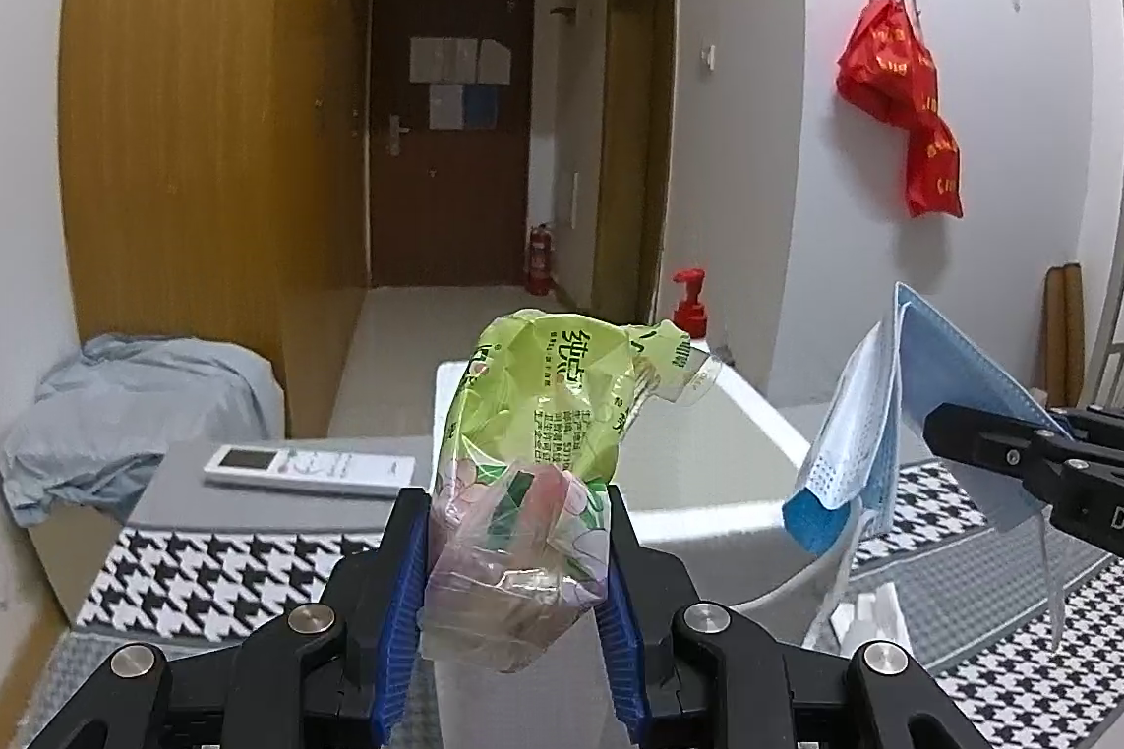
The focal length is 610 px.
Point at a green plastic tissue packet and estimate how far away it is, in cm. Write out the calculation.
Position in the image: (548, 397)
Opposite edges: (441, 437), (609, 520)
Size in the image = sqrt((609 - 441)**2 + (520 - 437)**2) = 187 px
Actual size ~ 3.4 cm
Distance = focal length * actual size / size in the image = 610 * 3.4 / 187 = 11.1 cm
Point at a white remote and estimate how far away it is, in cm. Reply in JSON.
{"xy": [258, 468], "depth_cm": 50.0}
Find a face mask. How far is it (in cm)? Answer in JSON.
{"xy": [914, 366], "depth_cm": 17.8}
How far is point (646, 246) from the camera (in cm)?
270.7
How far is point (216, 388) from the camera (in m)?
1.206
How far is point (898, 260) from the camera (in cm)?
147.0
